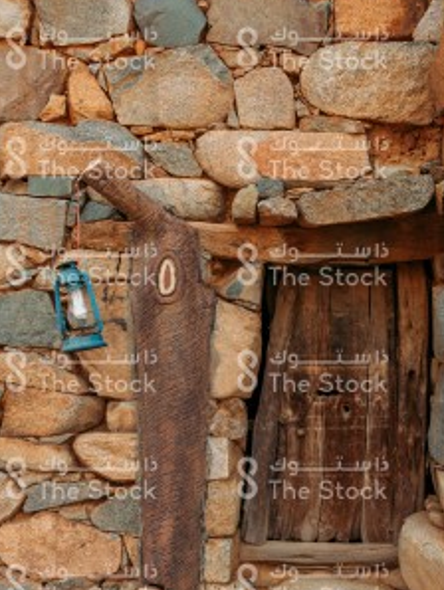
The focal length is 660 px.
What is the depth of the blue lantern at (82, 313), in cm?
259.0
